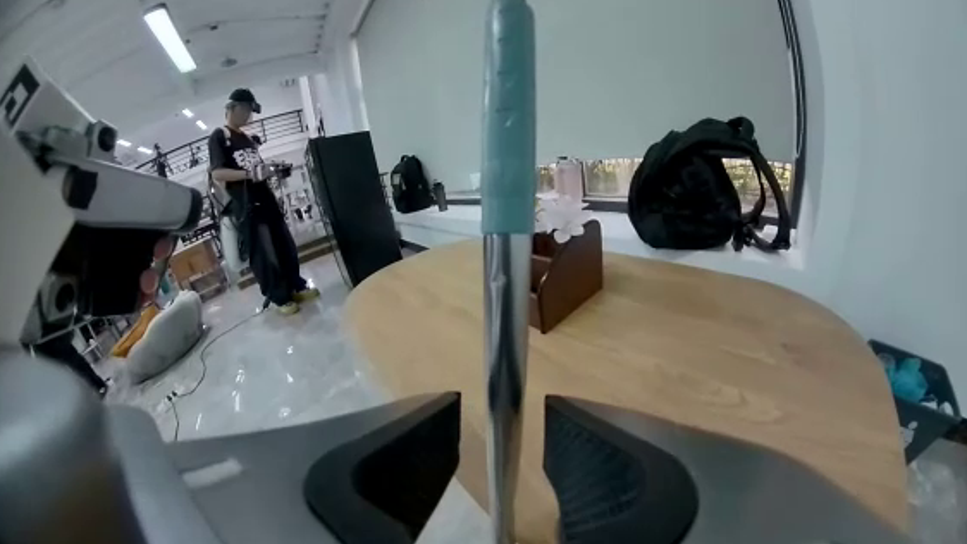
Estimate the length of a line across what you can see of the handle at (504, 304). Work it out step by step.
Real size ≈ 1.4 cm
Endpoints: (484, 304), (527, 305)
Size in pixels = √((527 − 484)² + (305 − 304)²) = 43 px
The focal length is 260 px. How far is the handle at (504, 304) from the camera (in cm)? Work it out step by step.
Distance = focal length × real size / size in pixels = 260 × 1.4 / 43 = 8.5 cm
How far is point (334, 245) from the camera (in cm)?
164.3
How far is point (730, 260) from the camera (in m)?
0.560
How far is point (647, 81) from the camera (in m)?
0.707
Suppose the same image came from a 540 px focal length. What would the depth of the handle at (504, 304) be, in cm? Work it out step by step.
Distance = focal length × real size / size in pixels = 540 × 1.4 / 43 = 17.6 cm
